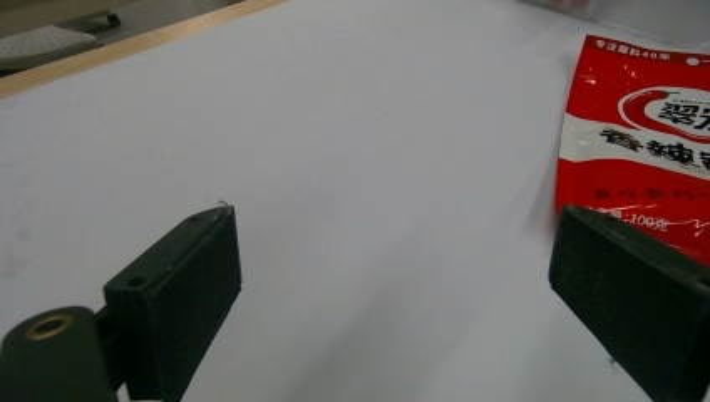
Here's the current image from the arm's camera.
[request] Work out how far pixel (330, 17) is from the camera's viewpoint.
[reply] 382 mm
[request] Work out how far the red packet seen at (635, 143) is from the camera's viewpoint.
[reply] 235 mm
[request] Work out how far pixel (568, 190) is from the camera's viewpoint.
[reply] 202 mm
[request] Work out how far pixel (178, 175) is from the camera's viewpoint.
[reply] 226 mm
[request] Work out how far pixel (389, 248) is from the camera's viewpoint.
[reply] 189 mm
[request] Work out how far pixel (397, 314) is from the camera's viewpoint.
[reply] 166 mm
